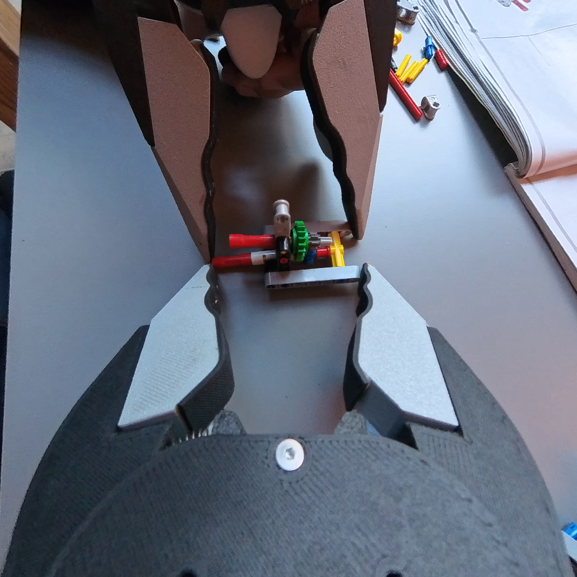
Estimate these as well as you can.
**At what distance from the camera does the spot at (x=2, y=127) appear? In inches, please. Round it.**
39 in

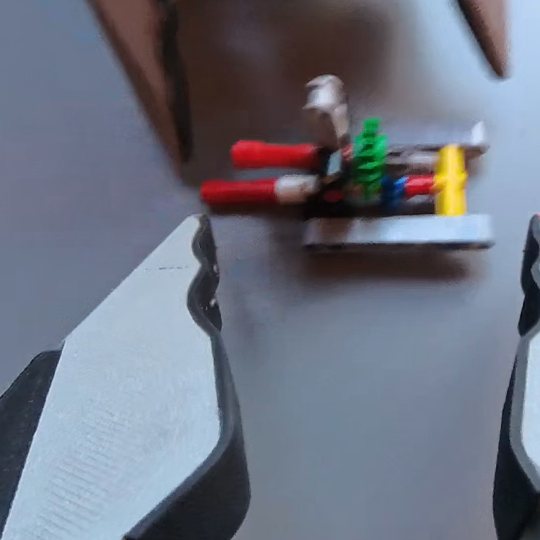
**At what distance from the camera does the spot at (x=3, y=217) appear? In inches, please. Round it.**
8 in

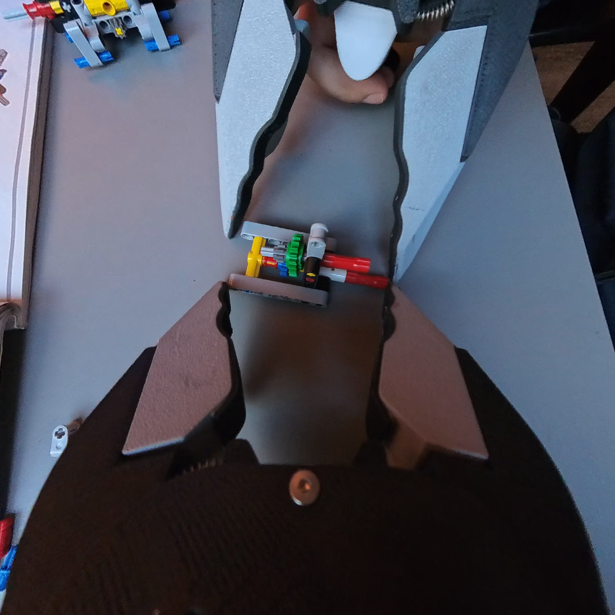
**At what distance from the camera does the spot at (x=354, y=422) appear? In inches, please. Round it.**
5 in

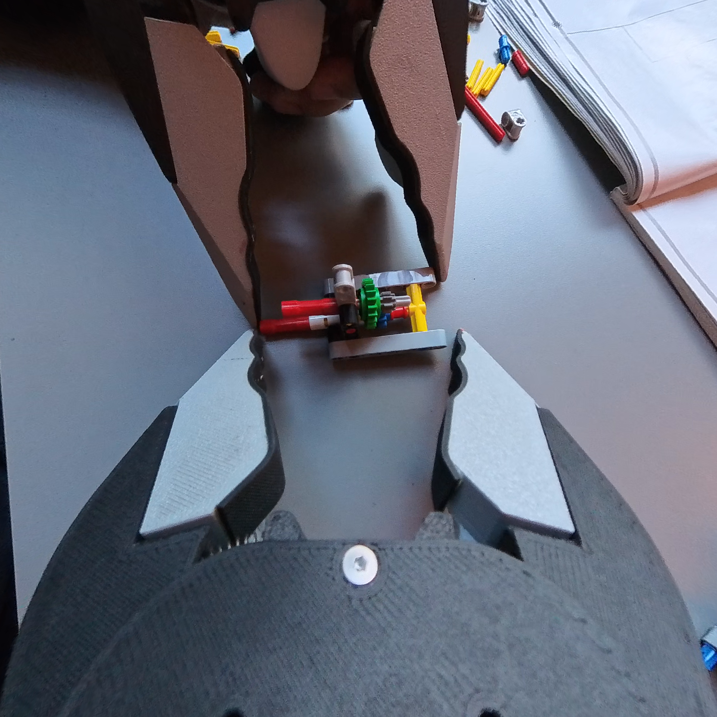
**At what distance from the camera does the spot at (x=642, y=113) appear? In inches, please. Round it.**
6 in

